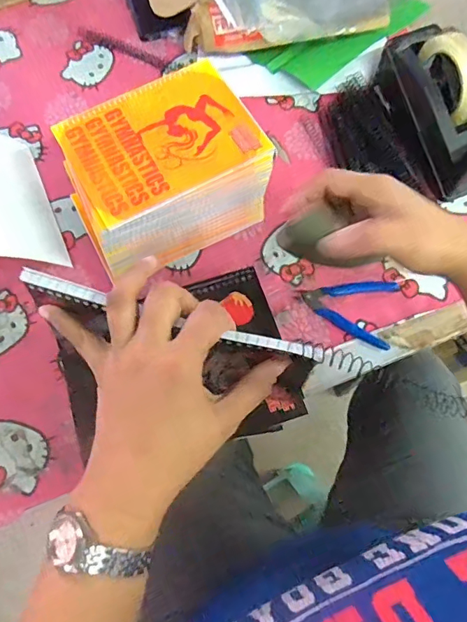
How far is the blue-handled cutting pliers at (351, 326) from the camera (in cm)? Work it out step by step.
Opposite edges: (301, 292), (392, 292)
Real span parallel to the image plane ~ 11.0 cm
Apparent span = 392 - 301 = 91 px
Focal length ~ 470 px
Depth = focal length * real span / apparent span = 470 * 11.0 / 91 = 56.8 cm
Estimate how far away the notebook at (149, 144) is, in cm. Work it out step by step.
Opposite edges: (79, 186), (248, 111)
Real span parallel to the image plane ~ 20.2 cm
Apparent span = sqrt((248 - 79)**2 + (186 - 111)**2) = 185 px
Depth = focal length * real span / apparent span = 470 * 20.2 / 185 = 51.3 cm
